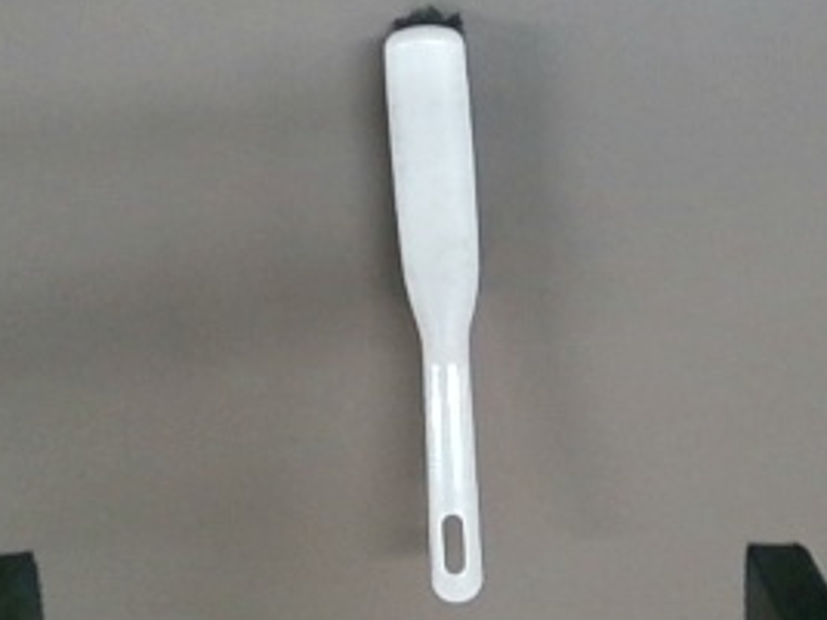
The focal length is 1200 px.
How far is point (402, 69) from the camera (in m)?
0.575
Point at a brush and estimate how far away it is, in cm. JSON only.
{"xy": [439, 226], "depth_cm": 58.2}
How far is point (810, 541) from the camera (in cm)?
66.0
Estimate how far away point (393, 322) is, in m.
0.637
